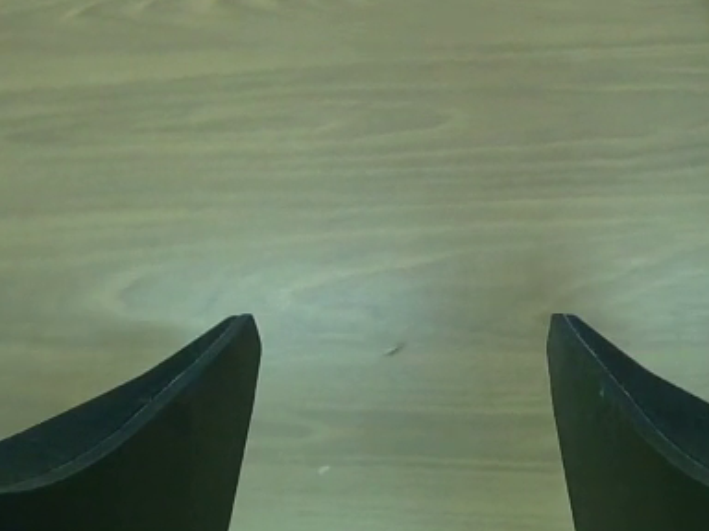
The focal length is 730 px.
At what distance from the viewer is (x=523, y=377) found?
0.363 metres

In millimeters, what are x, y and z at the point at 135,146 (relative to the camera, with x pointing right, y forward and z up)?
(-127, 437, 70)

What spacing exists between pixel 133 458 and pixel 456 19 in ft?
1.121

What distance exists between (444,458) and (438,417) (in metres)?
0.021

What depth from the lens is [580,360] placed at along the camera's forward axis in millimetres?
116

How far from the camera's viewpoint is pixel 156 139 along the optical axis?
17.05 inches

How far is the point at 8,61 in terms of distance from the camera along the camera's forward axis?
0.467 meters

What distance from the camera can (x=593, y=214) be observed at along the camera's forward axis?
1.172 feet

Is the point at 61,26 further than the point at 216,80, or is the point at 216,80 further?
the point at 61,26

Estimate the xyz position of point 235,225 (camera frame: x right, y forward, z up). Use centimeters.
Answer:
(-6.6, 41.5, 2.3)

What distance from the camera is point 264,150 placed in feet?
1.352

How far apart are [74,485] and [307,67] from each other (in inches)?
14.02

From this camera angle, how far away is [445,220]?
380 millimetres

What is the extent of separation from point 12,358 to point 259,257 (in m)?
0.167

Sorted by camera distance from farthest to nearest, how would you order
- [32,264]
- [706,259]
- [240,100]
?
[32,264] → [240,100] → [706,259]

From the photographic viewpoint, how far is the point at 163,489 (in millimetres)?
101

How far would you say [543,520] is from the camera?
357 mm

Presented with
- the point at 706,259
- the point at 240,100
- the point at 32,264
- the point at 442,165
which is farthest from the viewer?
the point at 32,264

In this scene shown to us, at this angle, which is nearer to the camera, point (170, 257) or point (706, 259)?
point (706, 259)

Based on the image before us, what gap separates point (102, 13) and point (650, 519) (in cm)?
45.1

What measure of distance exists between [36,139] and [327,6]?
0.647 feet

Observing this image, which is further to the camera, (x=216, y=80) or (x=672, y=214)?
(x=216, y=80)

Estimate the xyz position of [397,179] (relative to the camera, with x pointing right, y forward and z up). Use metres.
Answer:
(0.024, 0.389, 0.046)
